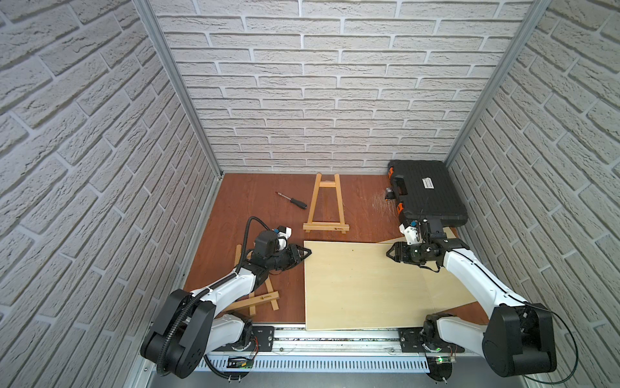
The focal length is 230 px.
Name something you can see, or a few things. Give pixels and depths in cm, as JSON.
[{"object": "black screwdriver", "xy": [300, 204], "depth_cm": 109.0}, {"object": "small black orange tool", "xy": [389, 195], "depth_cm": 113.1}]
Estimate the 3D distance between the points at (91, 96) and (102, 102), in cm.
2.5
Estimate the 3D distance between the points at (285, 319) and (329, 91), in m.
0.865
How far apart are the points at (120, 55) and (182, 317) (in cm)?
70.6
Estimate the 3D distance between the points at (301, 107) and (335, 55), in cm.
24.1
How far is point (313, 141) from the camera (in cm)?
111.9
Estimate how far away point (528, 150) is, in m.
0.754
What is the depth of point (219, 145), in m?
1.141
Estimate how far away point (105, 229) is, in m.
0.602
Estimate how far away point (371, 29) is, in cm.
76.7
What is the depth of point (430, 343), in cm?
68.3
